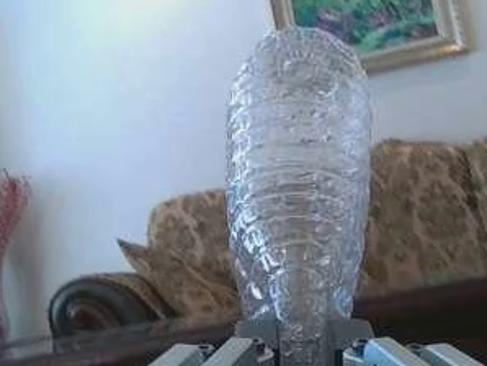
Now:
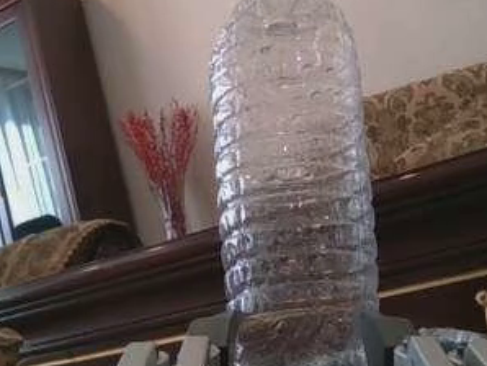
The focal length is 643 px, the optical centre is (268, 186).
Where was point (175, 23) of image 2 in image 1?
[17, 90]
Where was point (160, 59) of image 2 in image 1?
out of view
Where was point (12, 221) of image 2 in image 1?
out of view
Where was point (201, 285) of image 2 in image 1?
out of view
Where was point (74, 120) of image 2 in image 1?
out of view
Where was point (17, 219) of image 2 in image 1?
out of view
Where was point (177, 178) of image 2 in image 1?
out of view
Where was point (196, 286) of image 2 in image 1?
out of view
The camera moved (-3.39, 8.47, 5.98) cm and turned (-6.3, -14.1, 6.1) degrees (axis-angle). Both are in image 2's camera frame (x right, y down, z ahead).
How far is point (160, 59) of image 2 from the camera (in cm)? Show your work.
Match in image 1: out of view, so can't triangulate
Depth by eye ≈ 326.5 cm
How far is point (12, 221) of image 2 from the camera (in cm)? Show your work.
Match in image 1: out of view, so can't triangulate
Depth by eye ≈ 319.3 cm
